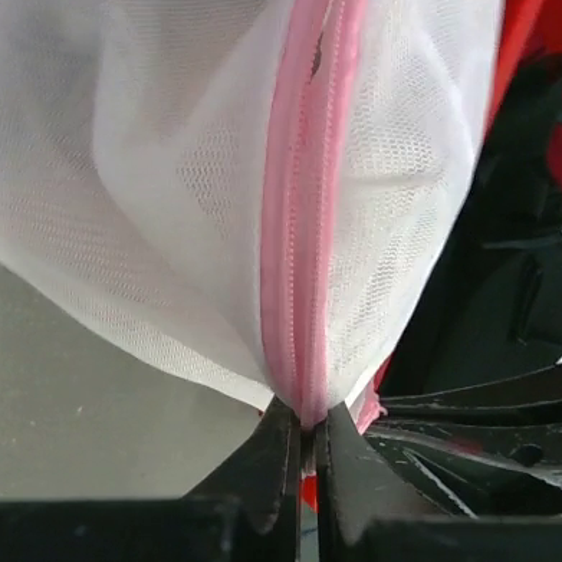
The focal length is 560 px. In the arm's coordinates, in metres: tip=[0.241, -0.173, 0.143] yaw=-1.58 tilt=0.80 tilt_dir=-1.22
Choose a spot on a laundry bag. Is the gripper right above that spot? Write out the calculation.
Laundry bag: pixel (223, 170)
Going straight down, the gripper lands at: (90, 243)
Gap right in the picture ≈ -0.008 m (as if seen from straight overhead; perspective puts the point's pixel right of the landing spot)
Gap up in the picture ≈ 0.060 m
Picture right, in the arm's axes = (cos(yaw), sin(yaw)) = (cos(-1.58), sin(-1.58)) = (-0.009, -1.000)
Picture up, in the arm's axes = (-sin(yaw), cos(yaw)) = (1.000, -0.009)
Move = gap right × picture right + gap up × picture up = -0.008 × (-0.009, -1.000) + 0.060 × (1.000, -0.009) = (0.060, 0.007) m
New position = tip + move = (0.241, -0.173) + (0.060, 0.007) = (0.301, -0.166) m
Distance to move = √(0.060² + 0.007²) = 0.060 m
Lined up (within 0.02 m)? 0.060 ≥ 0.02, so no
